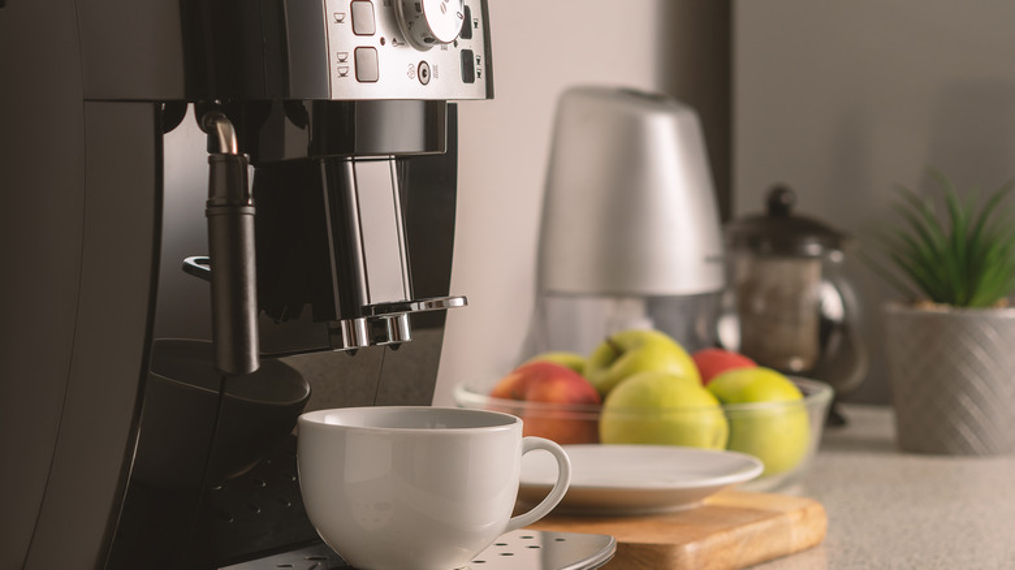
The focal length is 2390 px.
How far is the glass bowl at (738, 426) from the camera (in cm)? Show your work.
Opposite edges: (456, 402), (834, 395)
Physical size ≈ 20.4 cm
Apparent size = √((834 - 456)² + (402 - 395)²) = 378 px
Distance = focal length × physical size / apparent size = 2390 × 20.4 / 378 = 129.0 cm
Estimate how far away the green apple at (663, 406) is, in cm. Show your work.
Opposite edges: (600, 416), (728, 423)
Physical size ≈ 6.8 cm
Apparent size = √((728 - 600)² + (423 - 416)²) = 128 px
Distance = focal length × physical size / apparent size = 2390 × 6.8 / 128 = 127.0 cm
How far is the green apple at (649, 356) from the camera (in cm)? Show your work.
Opposite edges: (584, 371), (691, 356)
Physical size ≈ 6.0 cm
Apparent size = √((691 - 584)² + (371 - 356)²) = 108 px
Distance = focal length × physical size / apparent size = 2390 × 6.0 / 108 = 132.8 cm
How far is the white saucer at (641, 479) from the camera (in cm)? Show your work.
Opposite edges: (519, 477), (758, 476)
Physical size ≈ 11.7 cm
Apparent size = √((758 - 519)² + (477 - 476)²) = 239 px
Distance = focal length × physical size / apparent size = 2390 × 11.7 / 239 = 117.0 cm
